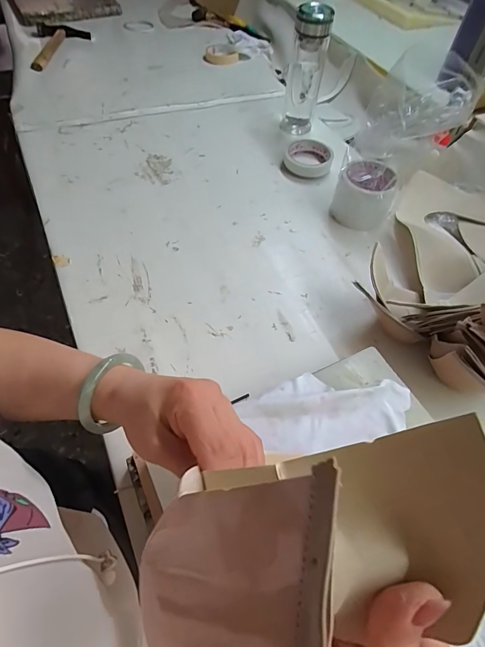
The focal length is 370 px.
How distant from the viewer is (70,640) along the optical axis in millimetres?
199

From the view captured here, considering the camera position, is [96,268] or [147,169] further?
[147,169]

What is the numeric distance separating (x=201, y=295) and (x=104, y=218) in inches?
9.07

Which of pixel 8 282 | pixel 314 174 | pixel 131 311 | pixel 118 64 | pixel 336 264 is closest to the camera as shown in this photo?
pixel 131 311

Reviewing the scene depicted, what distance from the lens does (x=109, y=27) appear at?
1.089 m

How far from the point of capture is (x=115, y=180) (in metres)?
0.666

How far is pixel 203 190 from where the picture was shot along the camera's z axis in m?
0.669

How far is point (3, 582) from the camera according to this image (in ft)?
0.604

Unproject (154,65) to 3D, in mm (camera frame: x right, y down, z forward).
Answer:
(-222, -651, 930)

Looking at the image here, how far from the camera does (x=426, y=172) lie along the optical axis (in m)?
0.666

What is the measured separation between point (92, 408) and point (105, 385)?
0.025 m

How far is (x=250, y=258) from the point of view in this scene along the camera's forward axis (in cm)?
57.1

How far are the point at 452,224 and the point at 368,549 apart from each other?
62.0 centimetres

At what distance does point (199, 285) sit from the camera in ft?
1.740

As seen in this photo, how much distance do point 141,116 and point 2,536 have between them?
2.701 ft

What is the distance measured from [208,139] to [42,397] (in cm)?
63.9

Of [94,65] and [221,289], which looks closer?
[221,289]

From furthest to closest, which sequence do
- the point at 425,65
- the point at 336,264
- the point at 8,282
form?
the point at 8,282 > the point at 425,65 > the point at 336,264

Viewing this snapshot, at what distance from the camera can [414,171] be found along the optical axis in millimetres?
676

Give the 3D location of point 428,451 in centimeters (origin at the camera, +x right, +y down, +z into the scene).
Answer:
(7.6, 5.3, 15.1)

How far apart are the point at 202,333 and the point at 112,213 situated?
0.925 ft

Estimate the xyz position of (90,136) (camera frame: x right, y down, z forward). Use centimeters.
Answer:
(-30.4, -37.4, 73.9)
